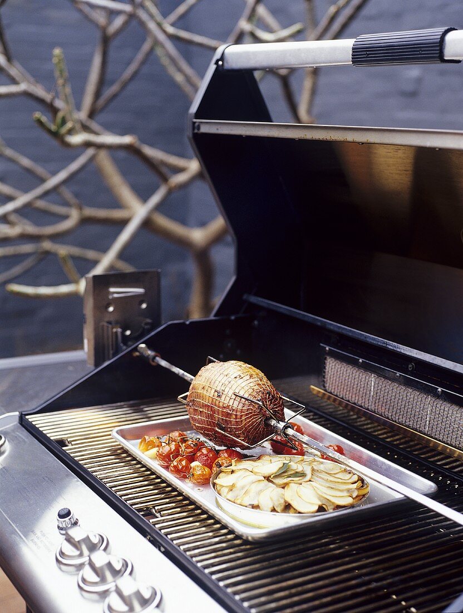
<question>Please determine whether the metal mounting bracket is closer to the camera than the sliced potato gratin.
a. No
b. Yes</question>
<answer>a</answer>
<question>In terms of distance to the camera, which is greater: the spot at (257, 108) or the chrome knob bezel at (105, 585)?
a. the chrome knob bezel at (105, 585)
b. the spot at (257, 108)</question>
<answer>b</answer>
<question>How far would I have to move to get from the chrome knob bezel at (105, 585) to the metal mounting bracket at (119, 312) in a straight line?
a. 2 feet
b. 3 feet</question>
<answer>a</answer>
<question>I want to know how far the spot at (33, 508) is from the camera.
a. 2 feet
b. 20 feet
c. 9 feet
d. 4 feet</question>
<answer>d</answer>
<question>what's the real distance the spot at (257, 108) to the spot at (121, 466)
a. 4 feet
b. 2 feet
c. 6 feet
d. 1 foot</question>
<answer>b</answer>
<question>Depth to the spot at (121, 466), please. Measure in feet. No need to be exact.</question>
<answer>5 feet</answer>
<question>Is the spot at (146, 320) out past 8 feet from the camera?
a. No
b. Yes</question>
<answer>a</answer>
